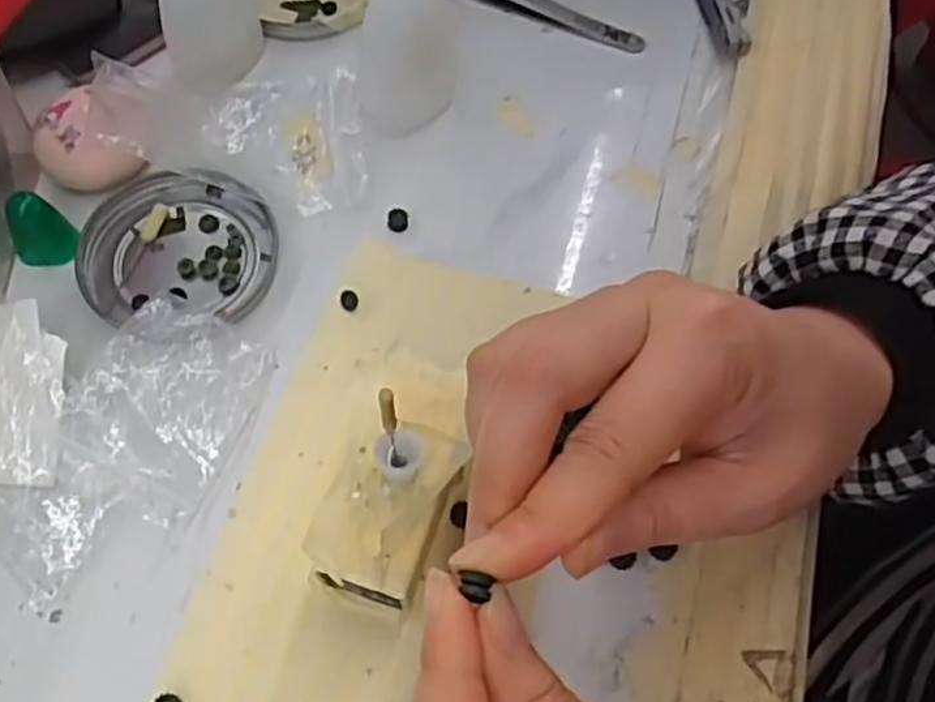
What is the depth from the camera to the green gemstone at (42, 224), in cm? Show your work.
Edges: (34, 192), (34, 268)
Actual span across the line of sight ≈ 3.0 cm
Span in the image = 268 − 192 = 76 px
Focal length ≈ 830 px
Depth = focal length × actual span / span in the image = 830 × 3.0 / 76 = 32.8 cm
